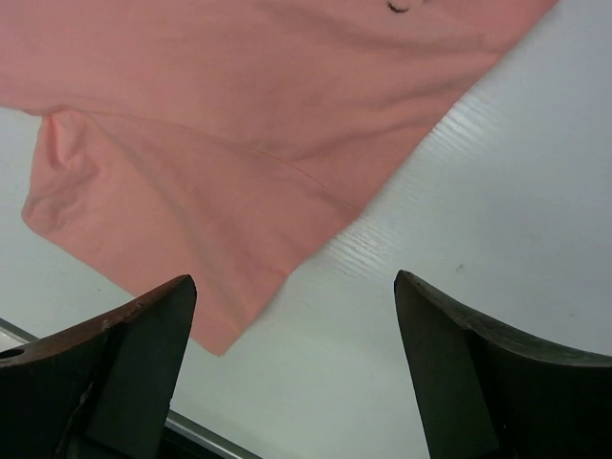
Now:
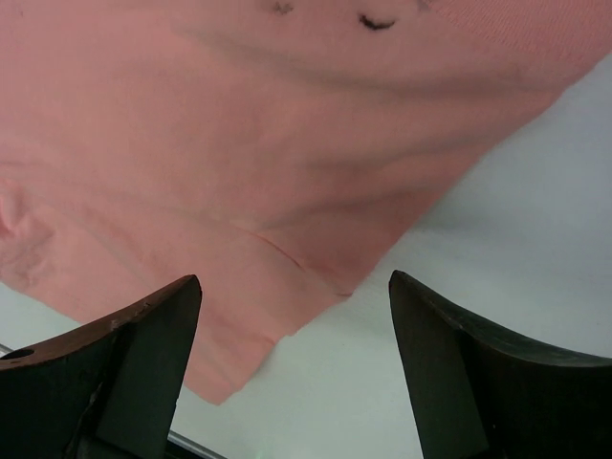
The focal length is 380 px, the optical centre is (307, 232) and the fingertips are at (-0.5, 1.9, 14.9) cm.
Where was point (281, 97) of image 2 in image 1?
[328, 52]
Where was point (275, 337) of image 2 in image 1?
[288, 268]
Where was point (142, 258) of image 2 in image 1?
[185, 191]
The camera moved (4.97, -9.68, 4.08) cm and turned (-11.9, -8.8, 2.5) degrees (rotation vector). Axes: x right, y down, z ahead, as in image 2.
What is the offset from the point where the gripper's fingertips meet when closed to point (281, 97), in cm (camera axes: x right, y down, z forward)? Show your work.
Same point in image 1: (328, 52)
Lens distortion: small
Corrected for the turn = (328, 52) rotated by (11.9, 8.8, -2.5) degrees = (384, -65)
Shift in y = -65 - 97 = -162 px
Pixels from centre = -65 - 232 = -297 px
Depth = (focal length · move down - pixels from centre · move ahead) / shift = (380 · (-9.68) - (-297) · 4.08) / (-162) = (-3678.4 - (-1211.76)) / (-162) = -2466.64 / (-162) = 15.2 cm
Right of the camera = (x - centre x) · depth / focal length = (281 - 307) · 15.2 / 380 = -1.0 cm
Down from the camera = (y - centre y) · depth / focal length = (97 - 232) · 15.2 / 380 = -5.4 cm
From the fingertips = (right, down, depth) - fingertips = (-1.0, -5.4, 15.2) - (-0.5, 1.9, 14.9) = (-0.5, -7.3, 0.3) cm
Would the fingertips close on that exact spot? no
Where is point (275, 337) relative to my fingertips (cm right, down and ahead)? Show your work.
Same point in image 1: (288, 268)
Lens distortion: small
Corrected for the turn = (288, 268) rotated by (11.9, 8.8, -2.5) degrees = (347, 188)
Shift in y = 188 - 337 = -149 px
Pixels from centre = 188 - 232 = -44 px
Depth = (focal length · move down - pixels from centre · move ahead) / shift = (380 · (-9.68) - (-44) · 4.08) / (-149) = (-3678.4 - (-179.52)) / (-149) = -3498.88 / (-149) = 23.5 cm
Right of the camera = (x - centre x) · depth / focal length = (275 - 307) · 23.5 / 380 = -2.0 cm
Down from the camera = (y - centre y) · depth / focal length = (337 - 232) · 23.5 / 380 = 6.5 cm
From the fingertips = (right, down, depth) - fingertips = (-2.0, 6.5, 23.5) - (-0.5, 1.9, 14.9) = (-1.5, 4.6, 8.6) cm
Would the fingertips close on that exact spot? no
